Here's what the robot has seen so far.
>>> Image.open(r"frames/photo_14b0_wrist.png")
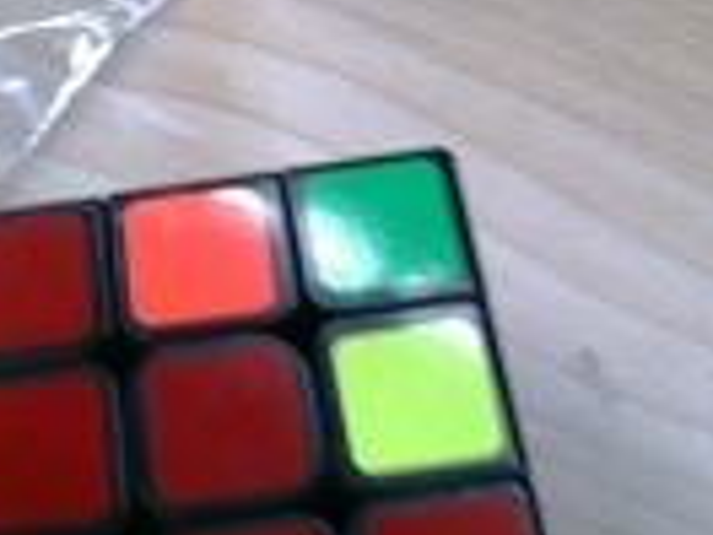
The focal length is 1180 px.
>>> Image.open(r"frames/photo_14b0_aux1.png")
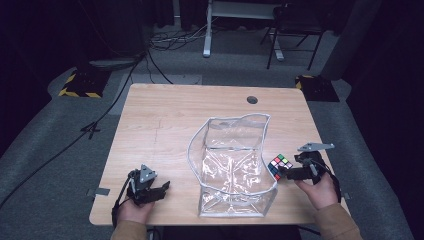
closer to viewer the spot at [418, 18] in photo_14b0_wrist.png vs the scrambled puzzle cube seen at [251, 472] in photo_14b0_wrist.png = the scrambled puzzle cube seen at [251, 472] in photo_14b0_wrist.png
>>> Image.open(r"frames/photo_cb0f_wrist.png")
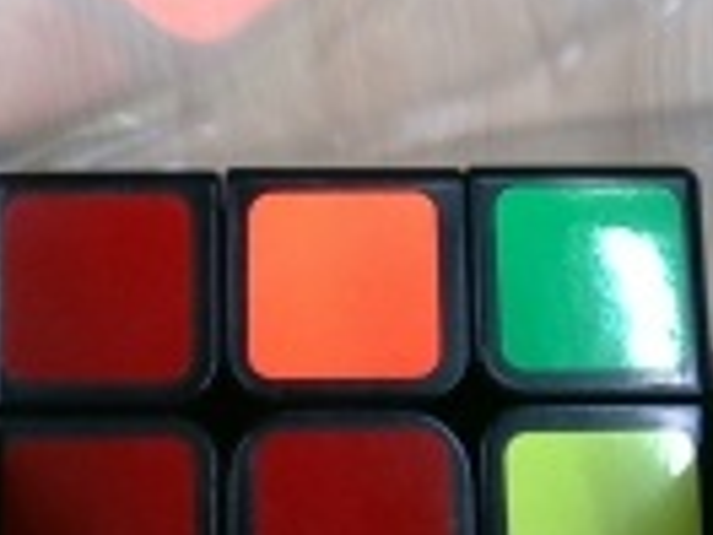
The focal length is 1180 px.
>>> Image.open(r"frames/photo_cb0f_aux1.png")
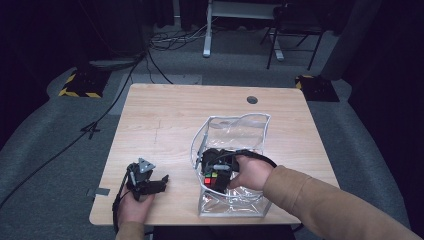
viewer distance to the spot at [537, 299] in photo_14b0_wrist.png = 7.1 inches
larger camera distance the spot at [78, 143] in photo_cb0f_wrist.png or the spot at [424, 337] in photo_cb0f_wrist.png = the spot at [78, 143] in photo_cb0f_wrist.png
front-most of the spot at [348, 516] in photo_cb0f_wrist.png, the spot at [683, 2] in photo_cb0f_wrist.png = the spot at [348, 516] in photo_cb0f_wrist.png
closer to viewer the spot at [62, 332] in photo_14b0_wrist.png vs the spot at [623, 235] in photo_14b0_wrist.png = the spot at [62, 332] in photo_14b0_wrist.png
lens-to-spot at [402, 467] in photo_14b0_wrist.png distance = 4.4 inches
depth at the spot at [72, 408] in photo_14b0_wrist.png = 4.5 inches
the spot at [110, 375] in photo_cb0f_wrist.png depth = 3.6 inches
